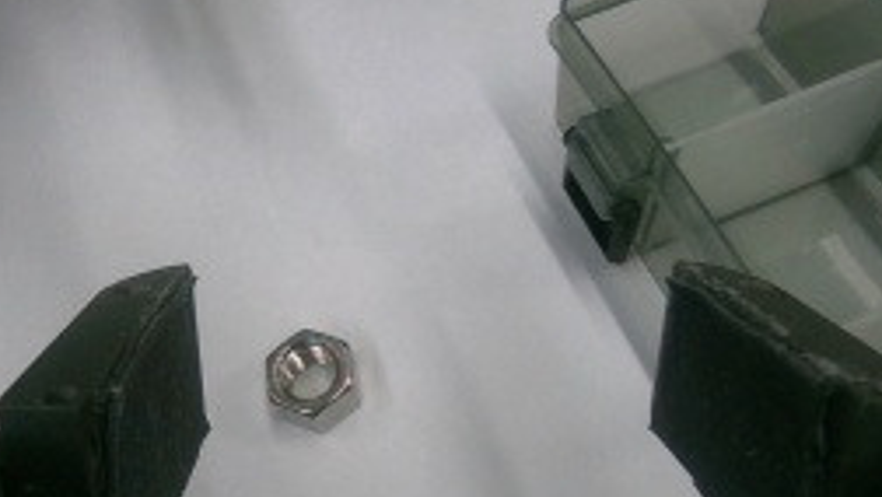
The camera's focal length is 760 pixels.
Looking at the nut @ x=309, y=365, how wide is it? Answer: 0.021 metres, roughly.
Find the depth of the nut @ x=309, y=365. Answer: Somewhere near 0.187 metres.
